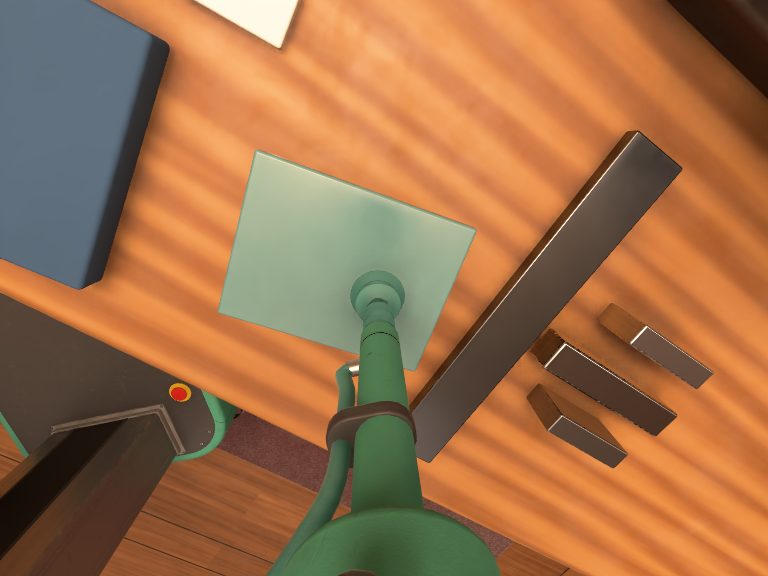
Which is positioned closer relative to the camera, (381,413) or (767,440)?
(381,413)

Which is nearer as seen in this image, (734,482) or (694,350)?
(694,350)

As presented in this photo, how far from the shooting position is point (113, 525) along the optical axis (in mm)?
685

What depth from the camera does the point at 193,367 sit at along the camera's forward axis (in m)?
0.346

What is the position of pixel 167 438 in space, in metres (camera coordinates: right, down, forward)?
(-0.491, 0.341, 0.872)

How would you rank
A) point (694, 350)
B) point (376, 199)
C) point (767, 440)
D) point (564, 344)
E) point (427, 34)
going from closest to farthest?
point (376, 199), point (427, 34), point (564, 344), point (694, 350), point (767, 440)

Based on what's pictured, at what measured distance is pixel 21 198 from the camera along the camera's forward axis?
0.266m

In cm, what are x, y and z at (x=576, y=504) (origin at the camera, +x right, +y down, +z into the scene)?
(20.9, 23.5, 41.8)

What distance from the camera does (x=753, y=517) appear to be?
43.4 centimetres

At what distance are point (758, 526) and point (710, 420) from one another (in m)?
0.180

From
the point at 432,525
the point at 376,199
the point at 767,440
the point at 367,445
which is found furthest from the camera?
the point at 767,440

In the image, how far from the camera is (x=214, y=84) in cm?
27.2

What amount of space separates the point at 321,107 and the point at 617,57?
214mm

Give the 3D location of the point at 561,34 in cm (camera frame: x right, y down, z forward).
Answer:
(12.4, -17.7, 26.8)

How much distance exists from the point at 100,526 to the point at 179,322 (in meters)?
0.588

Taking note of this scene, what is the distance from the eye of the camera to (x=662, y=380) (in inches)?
14.49

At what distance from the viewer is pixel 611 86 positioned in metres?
0.281

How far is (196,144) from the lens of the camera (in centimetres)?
28.4

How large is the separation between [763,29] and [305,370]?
1.319 feet

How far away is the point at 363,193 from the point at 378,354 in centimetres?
10.0

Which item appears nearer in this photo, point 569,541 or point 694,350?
point 694,350

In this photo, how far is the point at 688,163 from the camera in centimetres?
30.1

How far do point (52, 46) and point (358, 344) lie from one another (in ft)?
0.864
